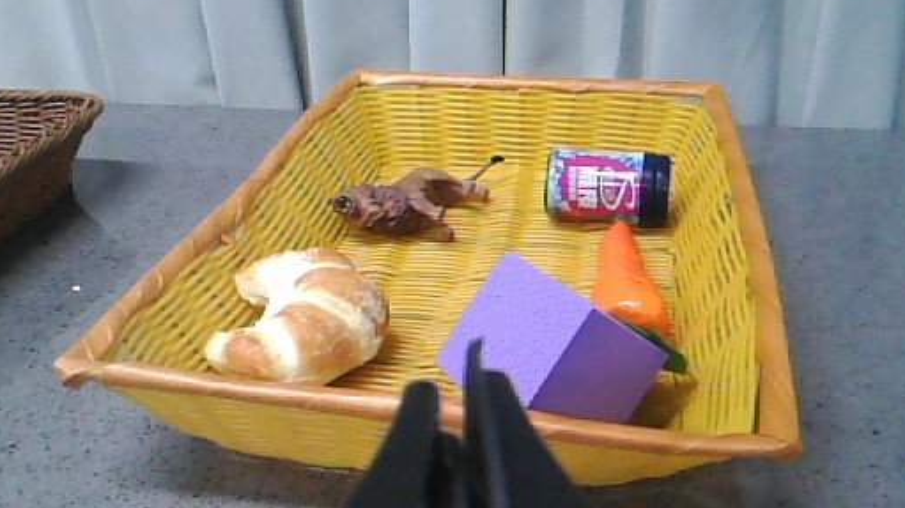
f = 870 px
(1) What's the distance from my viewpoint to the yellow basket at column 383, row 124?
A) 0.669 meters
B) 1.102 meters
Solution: A) 0.669 meters
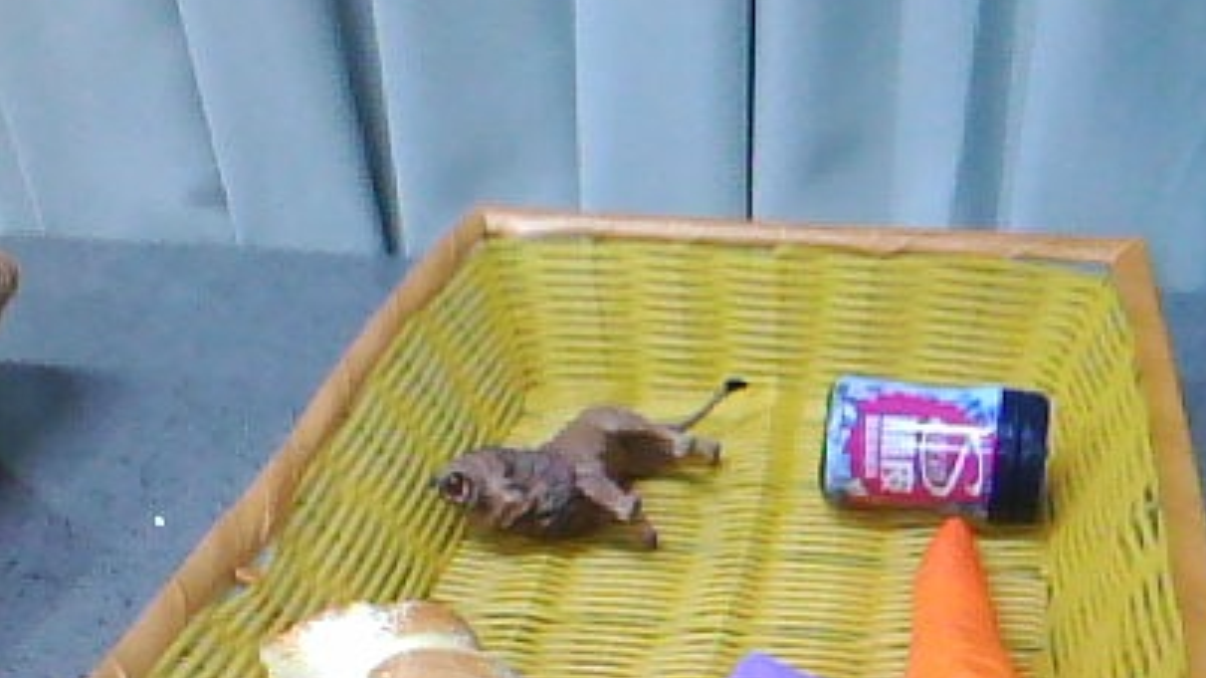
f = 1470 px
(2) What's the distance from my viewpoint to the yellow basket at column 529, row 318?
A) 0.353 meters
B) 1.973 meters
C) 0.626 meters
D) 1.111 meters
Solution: C) 0.626 meters
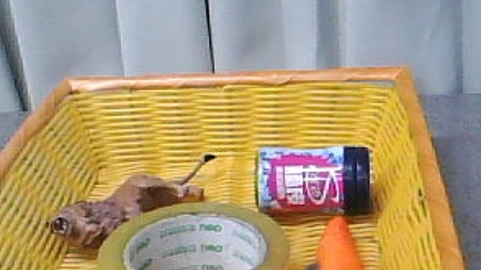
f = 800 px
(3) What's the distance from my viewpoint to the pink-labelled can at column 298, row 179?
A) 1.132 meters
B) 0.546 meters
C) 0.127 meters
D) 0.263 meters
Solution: B) 0.546 meters
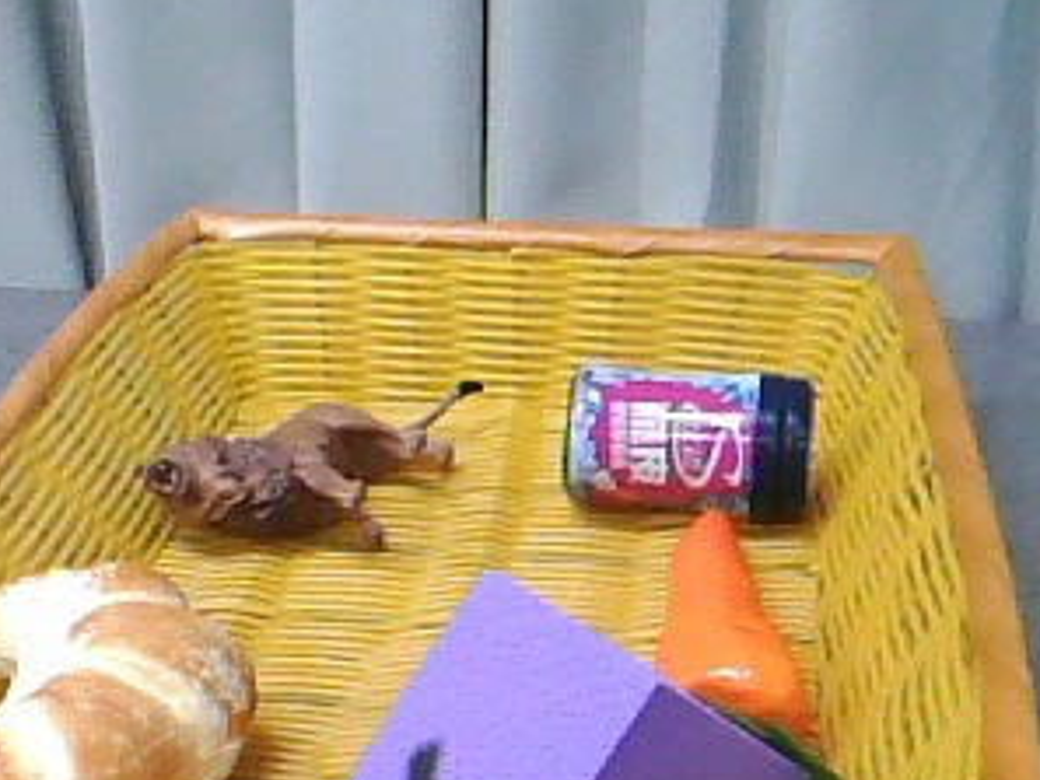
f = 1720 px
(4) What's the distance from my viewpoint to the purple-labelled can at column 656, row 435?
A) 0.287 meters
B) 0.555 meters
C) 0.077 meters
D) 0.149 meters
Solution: B) 0.555 meters
